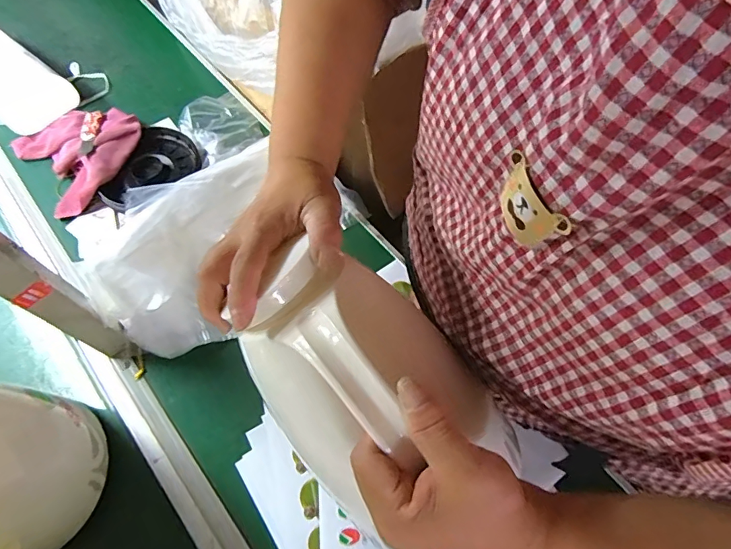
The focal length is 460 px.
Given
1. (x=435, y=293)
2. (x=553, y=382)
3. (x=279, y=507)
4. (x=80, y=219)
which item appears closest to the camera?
(x=553, y=382)

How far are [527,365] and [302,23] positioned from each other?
0.949 feet

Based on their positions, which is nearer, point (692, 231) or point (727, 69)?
point (727, 69)

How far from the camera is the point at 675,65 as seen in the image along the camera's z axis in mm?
149

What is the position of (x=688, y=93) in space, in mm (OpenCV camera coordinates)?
(104, -58, 152)

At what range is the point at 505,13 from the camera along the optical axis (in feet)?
0.743

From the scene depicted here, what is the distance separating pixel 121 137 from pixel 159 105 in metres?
0.131

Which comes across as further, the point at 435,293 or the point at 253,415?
the point at 253,415

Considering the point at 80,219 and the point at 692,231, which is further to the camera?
the point at 80,219

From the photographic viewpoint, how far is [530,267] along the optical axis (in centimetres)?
24.9

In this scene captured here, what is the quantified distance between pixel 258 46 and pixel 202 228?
23.3 cm

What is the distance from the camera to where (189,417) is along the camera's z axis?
1.626 ft

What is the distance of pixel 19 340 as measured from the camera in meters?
0.541

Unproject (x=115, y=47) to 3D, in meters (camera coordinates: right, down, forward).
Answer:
(-0.444, -0.403, 0.789)

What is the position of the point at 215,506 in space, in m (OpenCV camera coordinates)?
(-0.153, 0.236, 0.460)

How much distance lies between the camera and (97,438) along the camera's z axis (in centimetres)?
45.6

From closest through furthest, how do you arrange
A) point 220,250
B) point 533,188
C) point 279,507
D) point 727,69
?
point 727,69
point 533,188
point 220,250
point 279,507

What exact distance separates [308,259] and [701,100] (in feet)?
0.684

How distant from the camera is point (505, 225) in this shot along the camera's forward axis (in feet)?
0.817

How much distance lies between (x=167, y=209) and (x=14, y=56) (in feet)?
1.491

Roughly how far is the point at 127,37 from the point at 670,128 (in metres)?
0.924

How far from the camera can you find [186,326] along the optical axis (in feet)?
1.764

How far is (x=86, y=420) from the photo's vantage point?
456 mm
